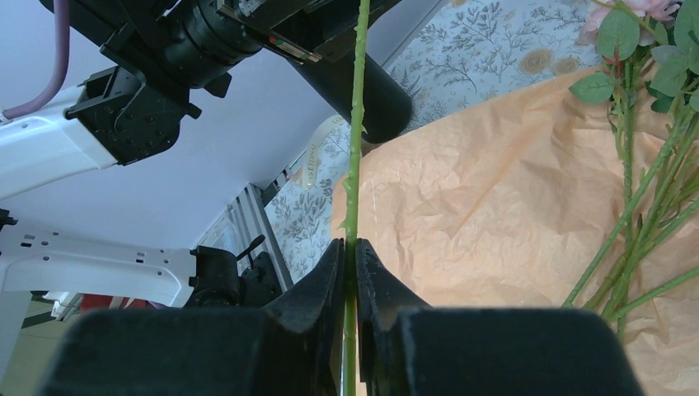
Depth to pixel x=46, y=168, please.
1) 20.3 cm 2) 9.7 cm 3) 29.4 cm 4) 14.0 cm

3

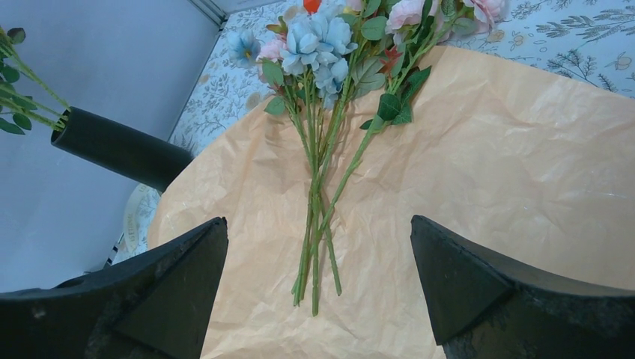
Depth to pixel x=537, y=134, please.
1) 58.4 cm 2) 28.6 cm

2

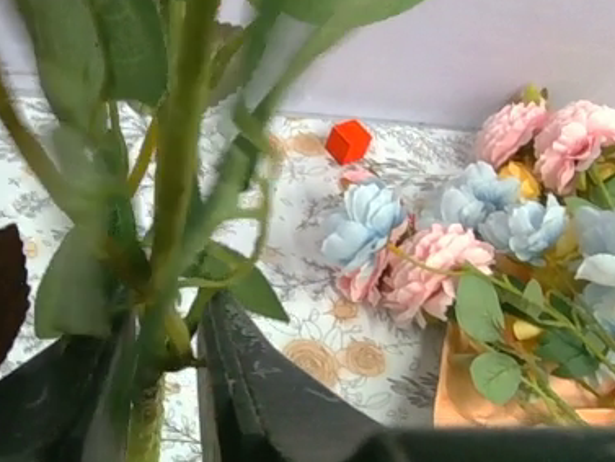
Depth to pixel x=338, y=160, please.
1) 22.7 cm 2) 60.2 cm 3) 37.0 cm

2

